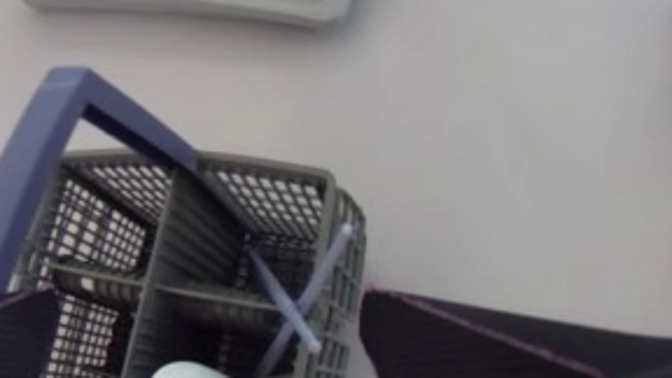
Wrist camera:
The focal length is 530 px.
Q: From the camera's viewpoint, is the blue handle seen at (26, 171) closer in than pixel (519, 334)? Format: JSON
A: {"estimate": false}
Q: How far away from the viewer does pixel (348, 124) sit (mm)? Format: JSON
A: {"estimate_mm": 364}
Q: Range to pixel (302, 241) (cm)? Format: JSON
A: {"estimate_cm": 31.5}
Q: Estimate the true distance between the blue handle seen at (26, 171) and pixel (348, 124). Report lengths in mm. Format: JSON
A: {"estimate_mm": 254}
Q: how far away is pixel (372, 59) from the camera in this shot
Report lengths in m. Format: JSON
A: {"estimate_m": 0.380}
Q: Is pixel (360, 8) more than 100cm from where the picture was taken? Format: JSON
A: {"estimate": false}
